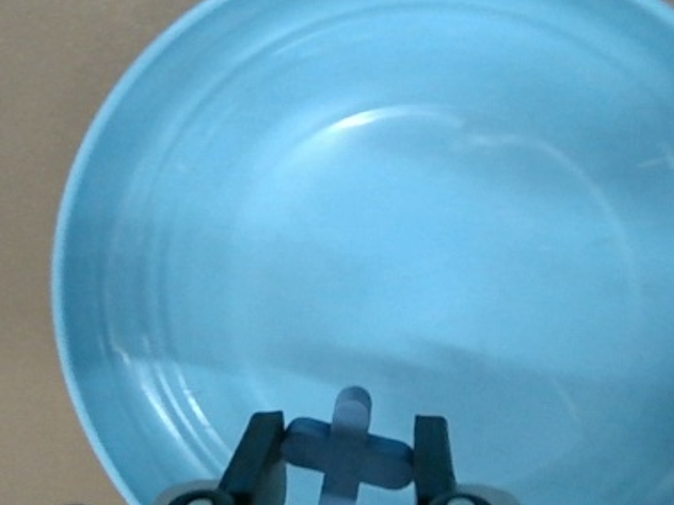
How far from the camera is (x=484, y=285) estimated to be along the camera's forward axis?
0.189 m

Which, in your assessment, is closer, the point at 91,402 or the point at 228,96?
the point at 228,96

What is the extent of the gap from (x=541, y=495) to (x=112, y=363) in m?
0.131

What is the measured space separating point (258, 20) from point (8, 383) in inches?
5.94

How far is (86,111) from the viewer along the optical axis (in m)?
0.203

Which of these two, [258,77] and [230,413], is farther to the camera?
[230,413]

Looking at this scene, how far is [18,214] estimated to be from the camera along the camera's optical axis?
0.714ft

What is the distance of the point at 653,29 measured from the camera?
0.470 feet

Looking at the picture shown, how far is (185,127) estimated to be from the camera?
0.183m

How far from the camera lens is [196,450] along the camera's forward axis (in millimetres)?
216

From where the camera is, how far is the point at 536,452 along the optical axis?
0.200 meters

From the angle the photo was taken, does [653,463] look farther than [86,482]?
No

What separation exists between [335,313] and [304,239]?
0.023 m

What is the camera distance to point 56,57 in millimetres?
200

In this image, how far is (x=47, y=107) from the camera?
0.673 ft

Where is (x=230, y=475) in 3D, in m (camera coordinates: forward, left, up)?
(0.135, 0.020, -0.043)

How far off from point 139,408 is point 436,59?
131mm

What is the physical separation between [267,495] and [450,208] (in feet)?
0.282

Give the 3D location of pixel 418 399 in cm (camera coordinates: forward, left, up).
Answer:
(20.3, -2.4, -4.3)

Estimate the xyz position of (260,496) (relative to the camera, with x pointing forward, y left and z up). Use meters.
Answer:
(0.137, 0.015, -0.047)

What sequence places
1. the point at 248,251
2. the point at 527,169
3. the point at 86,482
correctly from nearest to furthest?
the point at 527,169 → the point at 248,251 → the point at 86,482

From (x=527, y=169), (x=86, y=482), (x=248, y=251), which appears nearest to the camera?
(x=527, y=169)

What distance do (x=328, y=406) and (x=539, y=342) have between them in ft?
0.214
